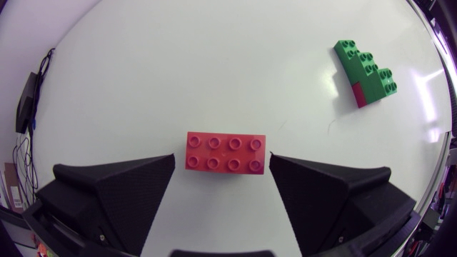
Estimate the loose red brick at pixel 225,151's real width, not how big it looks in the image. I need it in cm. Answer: 3.2 centimetres
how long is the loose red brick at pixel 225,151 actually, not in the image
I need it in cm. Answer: 6.3 centimetres
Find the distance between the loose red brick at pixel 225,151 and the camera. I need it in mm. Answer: 125 millimetres
